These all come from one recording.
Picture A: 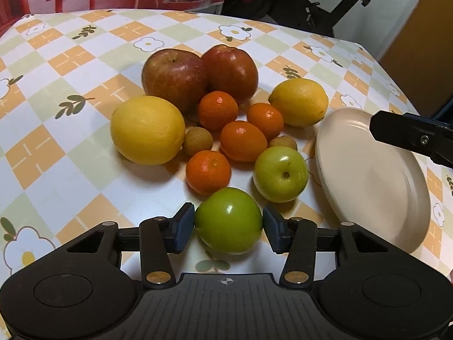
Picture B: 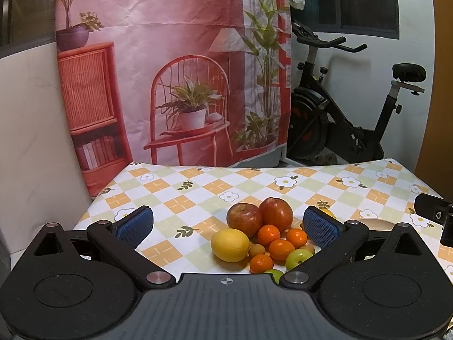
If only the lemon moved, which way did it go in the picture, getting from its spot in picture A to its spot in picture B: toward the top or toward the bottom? toward the bottom
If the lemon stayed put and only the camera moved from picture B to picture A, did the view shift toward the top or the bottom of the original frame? the bottom
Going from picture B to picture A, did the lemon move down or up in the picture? up
